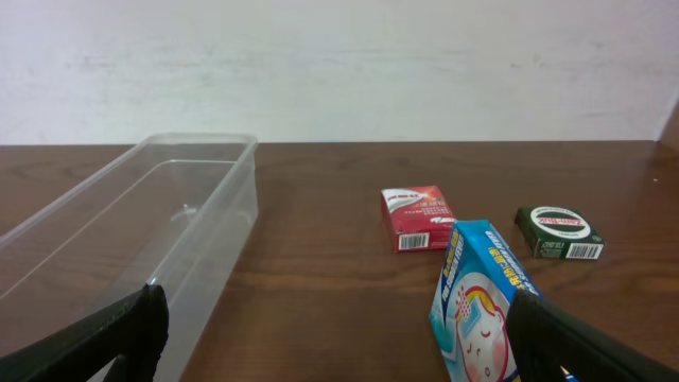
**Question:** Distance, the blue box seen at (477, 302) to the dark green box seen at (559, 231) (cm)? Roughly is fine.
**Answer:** Around 20 centimeters.

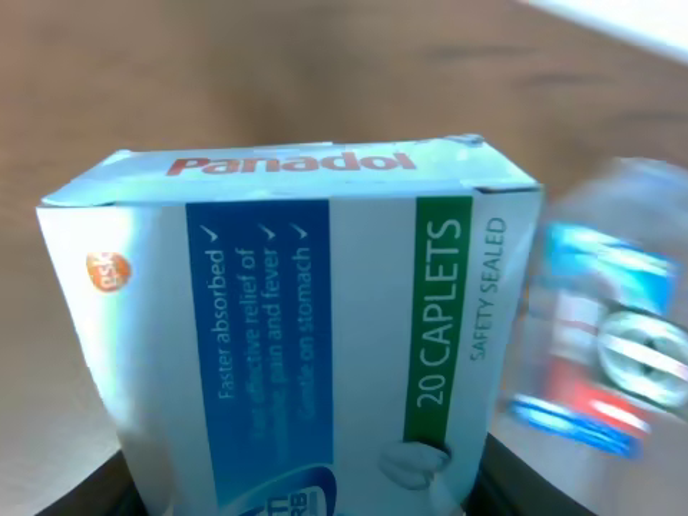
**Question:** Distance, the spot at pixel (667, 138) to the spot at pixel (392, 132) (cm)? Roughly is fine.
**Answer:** Around 31 centimeters.

